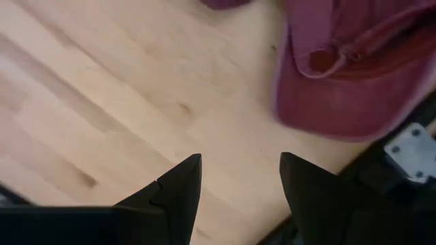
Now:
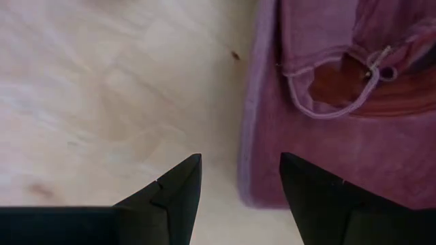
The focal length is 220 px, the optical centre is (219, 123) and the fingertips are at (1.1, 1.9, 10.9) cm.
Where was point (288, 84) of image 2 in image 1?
[295, 61]
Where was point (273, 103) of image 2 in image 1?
[290, 70]
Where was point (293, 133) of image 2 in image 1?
[300, 85]
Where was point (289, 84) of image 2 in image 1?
[295, 61]
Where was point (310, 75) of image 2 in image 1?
[307, 56]
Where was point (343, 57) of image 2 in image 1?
[330, 47]
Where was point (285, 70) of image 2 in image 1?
[294, 54]
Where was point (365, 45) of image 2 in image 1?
[340, 40]
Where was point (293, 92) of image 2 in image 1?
[298, 65]
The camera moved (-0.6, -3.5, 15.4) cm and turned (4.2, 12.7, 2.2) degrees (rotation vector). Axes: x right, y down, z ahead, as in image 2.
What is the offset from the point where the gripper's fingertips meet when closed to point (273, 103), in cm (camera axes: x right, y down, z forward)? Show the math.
In image 1: (290, 70)
Lens distortion: small
Without the rotation = (290, 70) rotated by (-4.2, -12.7, -2.2) degrees = (237, 87)
Parallax in x = 237 - 273 = -36 px
Pixels from centre = 237 - 219 = 18 px
Depth = (focal length * move right - pixels from centre * move ahead) / parallax = (220 * (-0.6) - 18 * 15.4) / (-36) = (-132 - 277.2) / (-36) = -409.2 / (-36) = 11.4 cm
Right of the camera = (x - centre x) * depth / focal length = (273 - 219) * 11.4 / 220 = 2.8 cm
Down from the camera = (y - centre y) * depth / focal length = (103 - 123) * 11.4 / 220 = -1.0 cm
Offset = (right, down, depth) - fingertips = (2.8, -1.0, 11.4) - (1.1, 1.9, 10.9) = (1.7, -2.9, 0.5) cm
Between the fingers? no
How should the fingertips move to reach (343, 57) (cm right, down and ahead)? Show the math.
In image 1: (330, 47)
Lens distortion: small
Without the rotation = (330, 47) rotated by (-4.2, -12.7, -2.2) degrees = (270, 67)
Parallax in x = 270 - 343 = -73 px
Pixels from centre = 270 - 219 = 51 px
Depth = (focal length * move right - pixels from centre * move ahead) / parallax = (220 * (-0.6) - 51 * 15.4) / (-73) = (-132 - 785.4) / (-73) = -917.4 / (-73) = 12.6 cm
Right of the camera: about 7.2 cm
Down from the camera: about -3.9 cm
Offset = (right, down, depth) - fingertips = (7.2, -3.9, 12.6) - (1.1, 1.9, 10.9) = (6.1, -5.8, 1.7) cm
Between the fingers? no
